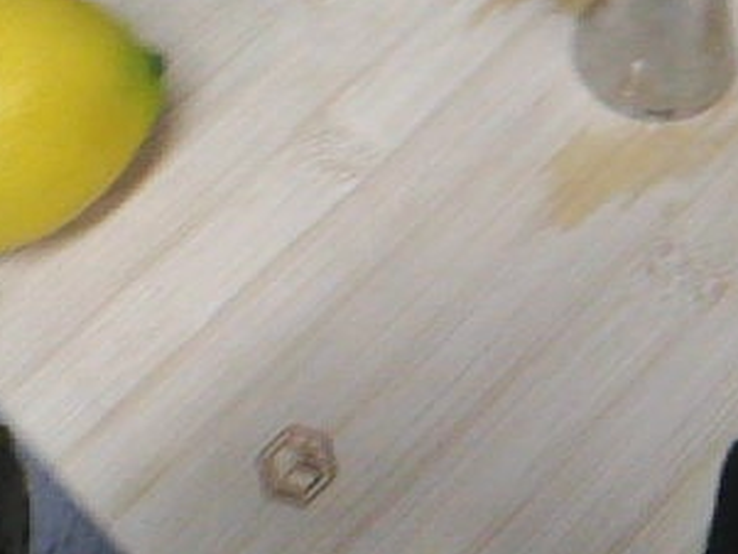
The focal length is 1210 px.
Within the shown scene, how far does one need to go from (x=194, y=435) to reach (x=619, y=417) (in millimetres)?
93

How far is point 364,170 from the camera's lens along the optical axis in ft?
0.956

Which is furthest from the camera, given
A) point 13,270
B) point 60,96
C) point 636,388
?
point 13,270

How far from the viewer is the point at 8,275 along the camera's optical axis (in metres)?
0.289

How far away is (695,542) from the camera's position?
257 millimetres

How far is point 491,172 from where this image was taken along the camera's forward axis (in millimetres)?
288

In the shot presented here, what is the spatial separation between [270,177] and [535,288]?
0.069 metres

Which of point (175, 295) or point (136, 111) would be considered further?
point (175, 295)

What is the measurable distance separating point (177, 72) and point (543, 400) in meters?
0.123

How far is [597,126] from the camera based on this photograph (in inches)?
11.43

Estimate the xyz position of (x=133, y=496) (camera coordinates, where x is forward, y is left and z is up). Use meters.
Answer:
(0.270, 0.051, -0.047)

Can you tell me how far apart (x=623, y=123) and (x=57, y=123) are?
0.133m

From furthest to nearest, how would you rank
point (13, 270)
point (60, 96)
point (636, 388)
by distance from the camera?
point (13, 270) → point (636, 388) → point (60, 96)

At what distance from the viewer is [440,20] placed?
304 mm

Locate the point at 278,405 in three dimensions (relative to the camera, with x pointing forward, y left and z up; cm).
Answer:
(27.4, 2.0, -2.9)

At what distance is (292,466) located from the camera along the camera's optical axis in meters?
0.269

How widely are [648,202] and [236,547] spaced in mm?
121

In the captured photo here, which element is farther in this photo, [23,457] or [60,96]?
[23,457]

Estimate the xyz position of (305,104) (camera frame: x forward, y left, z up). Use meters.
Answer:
(0.299, 0.016, 0.043)

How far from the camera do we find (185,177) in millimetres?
294

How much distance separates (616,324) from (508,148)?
5.0 centimetres

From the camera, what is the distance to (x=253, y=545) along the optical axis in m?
0.264

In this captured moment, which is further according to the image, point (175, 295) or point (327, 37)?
point (327, 37)
